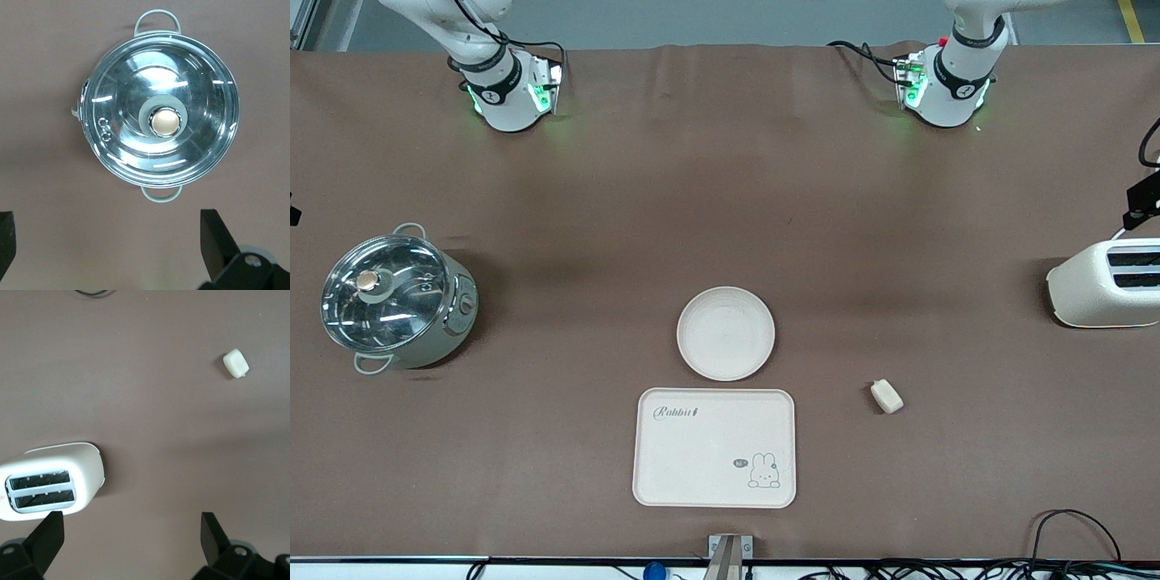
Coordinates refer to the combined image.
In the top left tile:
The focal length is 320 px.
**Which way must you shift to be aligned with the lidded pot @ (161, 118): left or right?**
Going by the photo, right.

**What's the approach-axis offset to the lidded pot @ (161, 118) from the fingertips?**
Estimated 26.8 centimetres.

